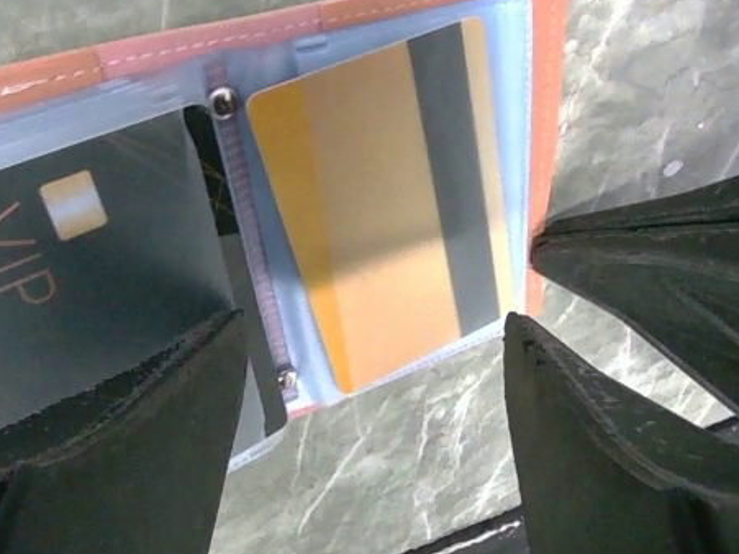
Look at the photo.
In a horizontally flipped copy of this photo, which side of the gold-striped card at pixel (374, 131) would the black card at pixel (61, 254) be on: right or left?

Right.

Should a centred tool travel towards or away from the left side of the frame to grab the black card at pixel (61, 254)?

Towards.

